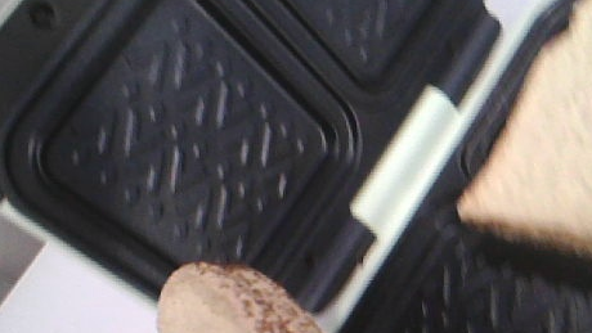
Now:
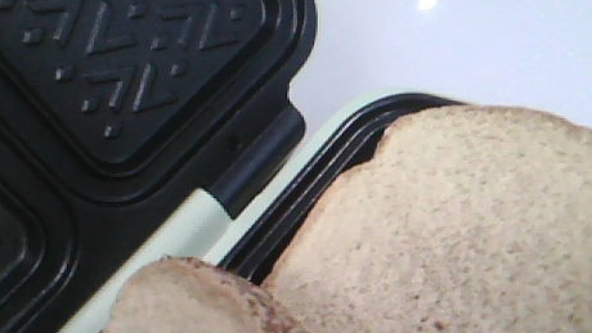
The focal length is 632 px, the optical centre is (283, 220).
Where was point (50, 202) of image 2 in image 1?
[335, 110]
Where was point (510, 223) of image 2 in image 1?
out of view
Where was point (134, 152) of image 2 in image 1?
[381, 67]
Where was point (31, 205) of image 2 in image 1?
[324, 114]
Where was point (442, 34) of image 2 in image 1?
out of view
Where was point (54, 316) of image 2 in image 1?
[347, 192]
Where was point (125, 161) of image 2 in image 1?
[376, 74]
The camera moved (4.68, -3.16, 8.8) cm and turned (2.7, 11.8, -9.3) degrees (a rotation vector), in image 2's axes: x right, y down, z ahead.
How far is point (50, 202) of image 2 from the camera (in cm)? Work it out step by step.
In image 1: (335, 110)
Lens distortion: small
With the camera's turn undone = (335, 110) rotated by (-2.7, -11.8, 9.3) degrees = (220, 140)
Shift in x = 220 - 50 = 170 px
Pixels from centre = 220 - 283 = -63 px
Depth = (focal length * move right - pixels from centre * move ahead) / shift = (632 * 4.68 - (-63) * 8.8) / 170 = (2957.76 - (-554.4)) / 170 = 3512.16 / 170 = 20.7 cm
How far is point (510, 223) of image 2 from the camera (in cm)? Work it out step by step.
In image 1: out of view, so can't triangulate
Depth by eye ≈ 18.9 cm
